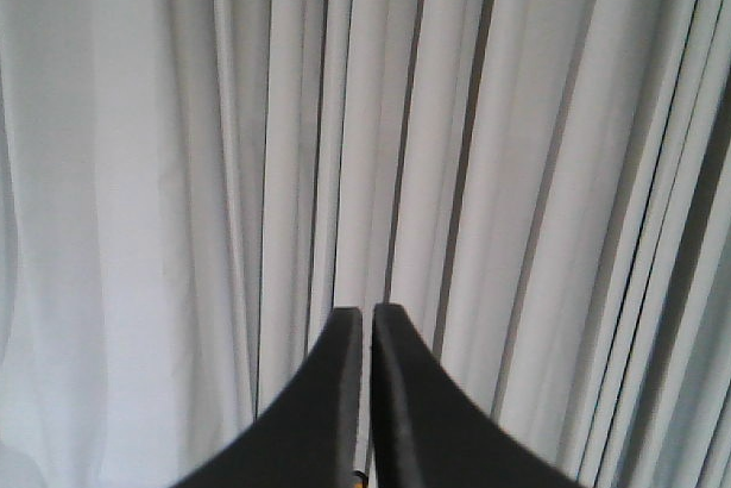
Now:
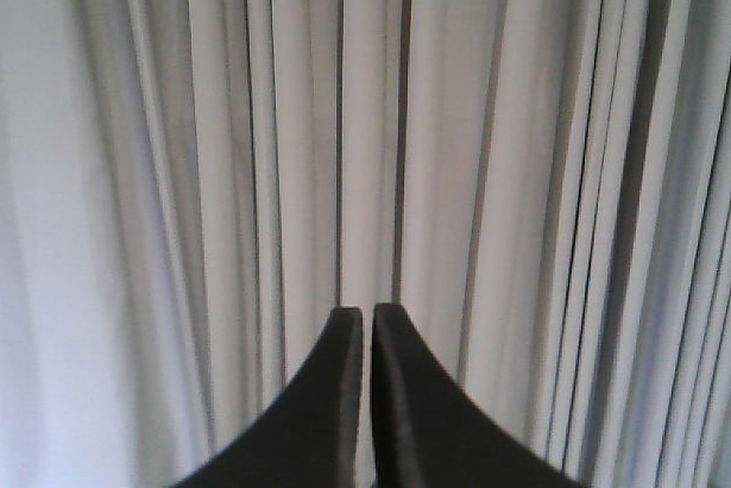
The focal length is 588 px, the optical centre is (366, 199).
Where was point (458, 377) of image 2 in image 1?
[495, 391]
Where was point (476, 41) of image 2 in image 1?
[550, 65]
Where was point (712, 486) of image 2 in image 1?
out of view
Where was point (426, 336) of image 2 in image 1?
[467, 348]
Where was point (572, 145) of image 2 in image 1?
[638, 178]
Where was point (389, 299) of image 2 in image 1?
[435, 308]
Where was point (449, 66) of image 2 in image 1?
[521, 88]
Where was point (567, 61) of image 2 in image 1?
[643, 92]
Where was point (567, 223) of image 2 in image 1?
[624, 255]
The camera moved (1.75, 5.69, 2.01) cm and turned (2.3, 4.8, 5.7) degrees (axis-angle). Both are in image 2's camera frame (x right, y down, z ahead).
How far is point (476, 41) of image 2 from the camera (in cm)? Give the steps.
Match in image 1: (550, 65)
Lens distortion: small
With the camera's turn undone = (550, 65) rotated by (-2.3, -4.8, -5.7) degrees = (483, 78)
Shift in y = 78 - 41 = 37 px
Pixels from centre = 78 - 199 = -121 px
Depth = (focal length * move down - pixels from centre * move ahead) / shift = (588 * 5.69 - (-121) * 2.01) / 37 = (3345.72 - (-243.21)) / 37 = 3588.93 / 37 = 97.0 cm
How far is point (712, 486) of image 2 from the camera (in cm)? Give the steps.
Match in image 1: out of view, so can't triangulate
Depth by eye ~ 128.8 cm
